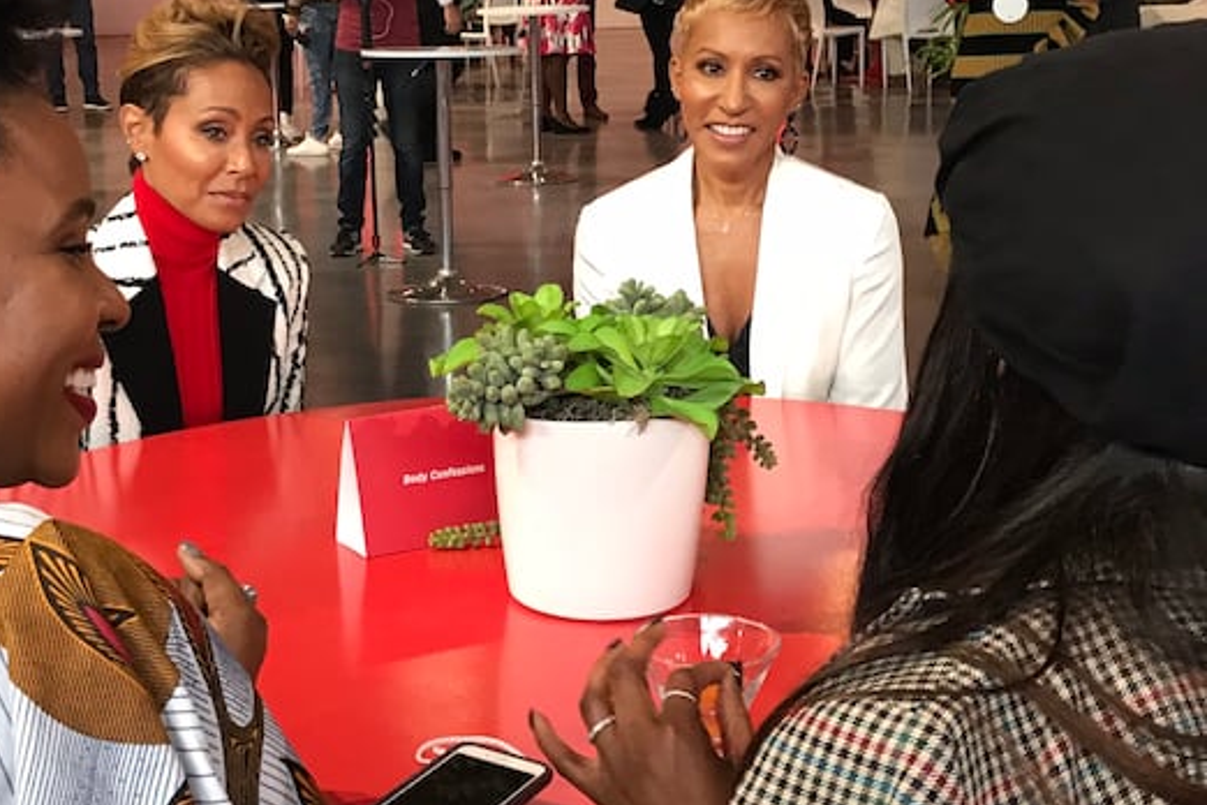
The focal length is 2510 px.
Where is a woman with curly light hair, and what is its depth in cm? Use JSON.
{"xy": [197, 230], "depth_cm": 283.1}
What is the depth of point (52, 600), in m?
1.459
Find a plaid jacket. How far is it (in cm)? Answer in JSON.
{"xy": [990, 722], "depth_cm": 149.9}
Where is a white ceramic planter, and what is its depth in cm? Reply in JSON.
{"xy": [600, 514], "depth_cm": 200.6}
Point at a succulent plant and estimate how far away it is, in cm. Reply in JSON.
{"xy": [606, 373], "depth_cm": 199.5}
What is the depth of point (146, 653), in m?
1.488
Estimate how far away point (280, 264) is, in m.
2.908
